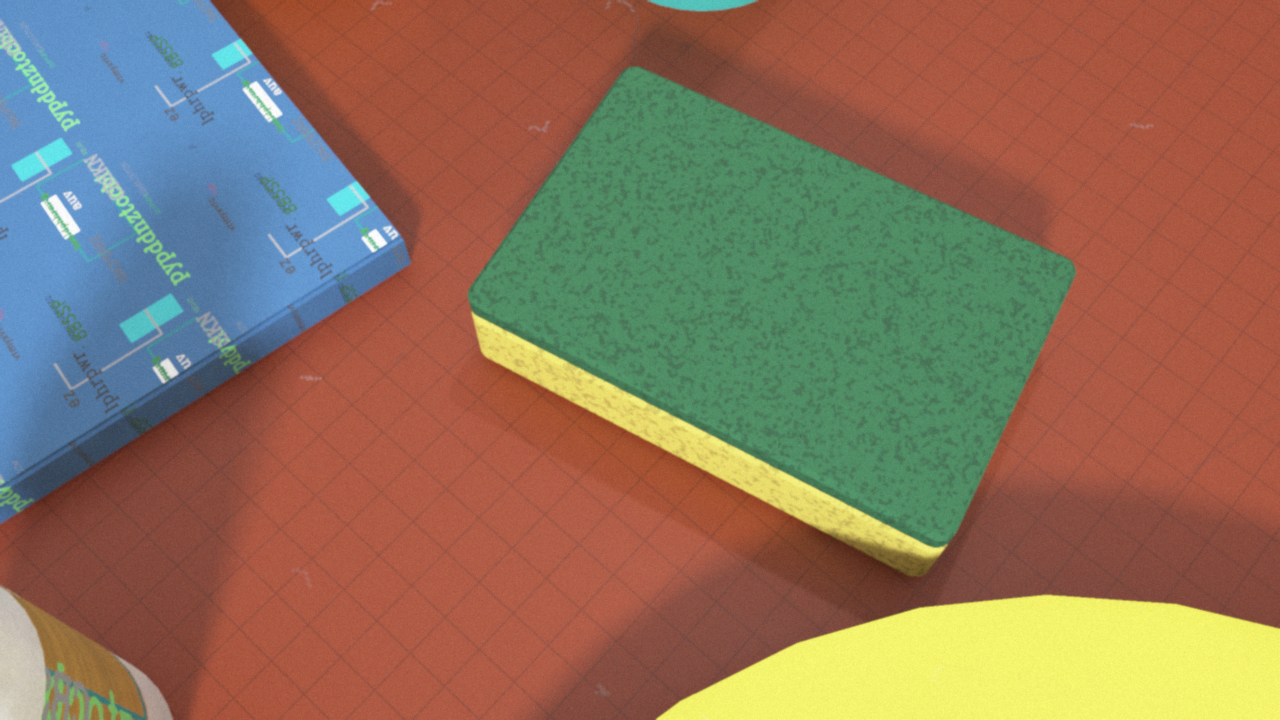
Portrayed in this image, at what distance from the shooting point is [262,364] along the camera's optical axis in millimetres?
267

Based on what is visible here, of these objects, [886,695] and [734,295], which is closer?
[886,695]

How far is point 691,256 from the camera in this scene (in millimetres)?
250

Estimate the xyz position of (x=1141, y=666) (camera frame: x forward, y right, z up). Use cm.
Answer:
(21.9, 8.8, -5.4)

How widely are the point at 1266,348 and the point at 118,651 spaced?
0.244 metres

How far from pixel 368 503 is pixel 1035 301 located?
139 millimetres

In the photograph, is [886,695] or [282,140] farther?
[282,140]

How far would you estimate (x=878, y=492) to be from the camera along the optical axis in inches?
8.98

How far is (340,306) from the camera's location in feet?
0.895

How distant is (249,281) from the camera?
0.264 meters

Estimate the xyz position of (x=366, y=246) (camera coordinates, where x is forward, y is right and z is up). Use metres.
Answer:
(0.268, -0.059, 0.024)

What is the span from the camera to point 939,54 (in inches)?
12.00

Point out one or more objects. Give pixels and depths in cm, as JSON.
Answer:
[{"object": "sponge", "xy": [773, 315], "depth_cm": 24.4}]

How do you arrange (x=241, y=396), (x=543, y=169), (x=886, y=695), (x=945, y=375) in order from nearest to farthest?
(x=886, y=695) → (x=945, y=375) → (x=241, y=396) → (x=543, y=169)

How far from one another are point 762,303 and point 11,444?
0.495 feet

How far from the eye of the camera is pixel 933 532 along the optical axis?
22.5cm

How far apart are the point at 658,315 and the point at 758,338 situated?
0.020m

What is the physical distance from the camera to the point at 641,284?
0.247 meters
